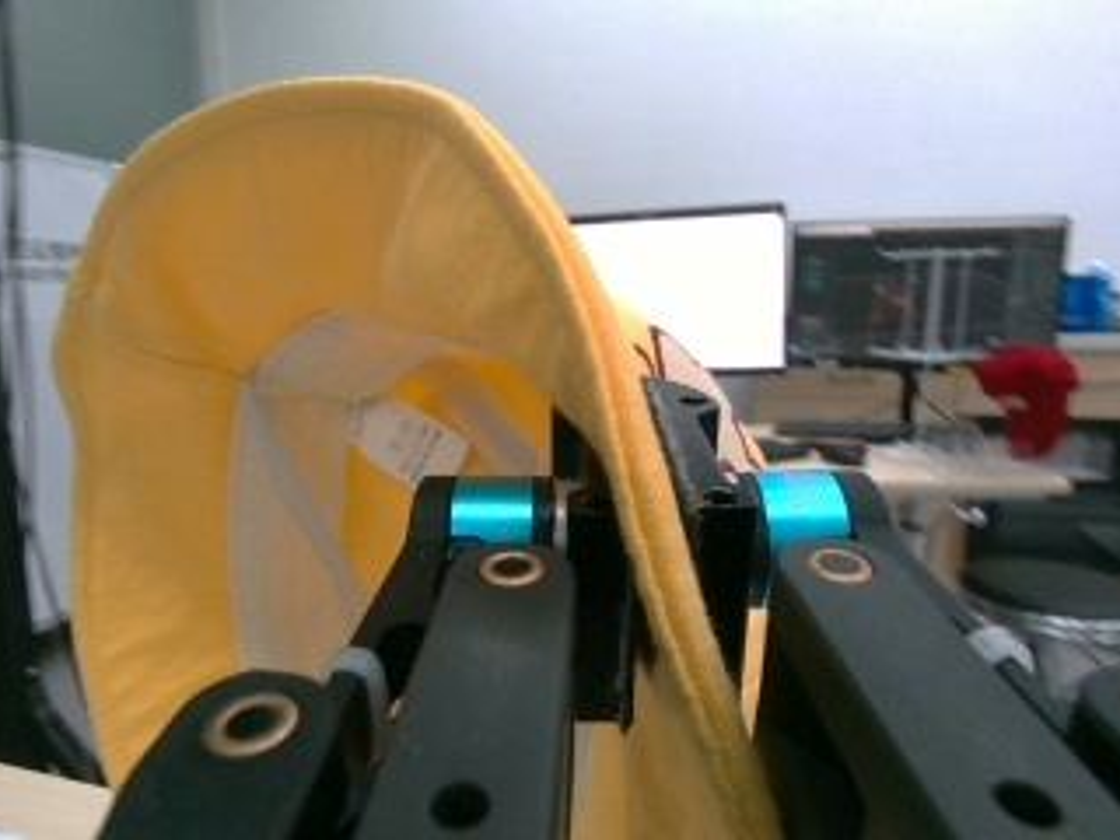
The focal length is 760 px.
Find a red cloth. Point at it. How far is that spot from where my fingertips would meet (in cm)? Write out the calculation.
Where the fingertips would meet: at (609, 463), depth ~ 11.2 cm
Red cloth: at (1030, 386), depth ~ 131.2 cm
Ahead = object depth - fingertip depth = 131.2 - 11.2 = 120.0 cm
Right of the fingertips ~ 82.7 cm
Down from the fingertips ~ -6.3 cm
Distance = sqrt(ahead**2 + right**2 + down**2) = sqrt(120.0**2 + 82.7**2 + (-6.3)**2) = 145.9 cm
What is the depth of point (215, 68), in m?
3.26
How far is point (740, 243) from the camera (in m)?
1.67
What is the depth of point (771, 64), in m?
2.68
